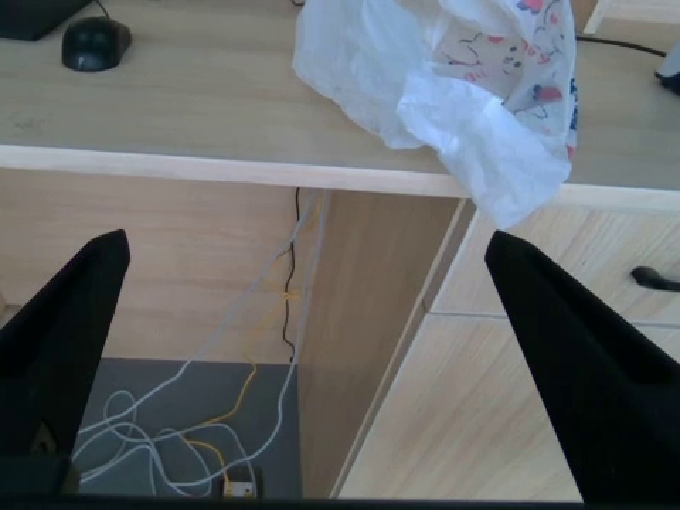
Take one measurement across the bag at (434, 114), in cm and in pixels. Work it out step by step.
Real span ~ 18.3 cm
Edge pixels: (346, 114), (575, 114)
Apparent span = 575 - 346 = 229 px
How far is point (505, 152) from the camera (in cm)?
26.8
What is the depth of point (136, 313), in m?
1.122
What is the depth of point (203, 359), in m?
1.245
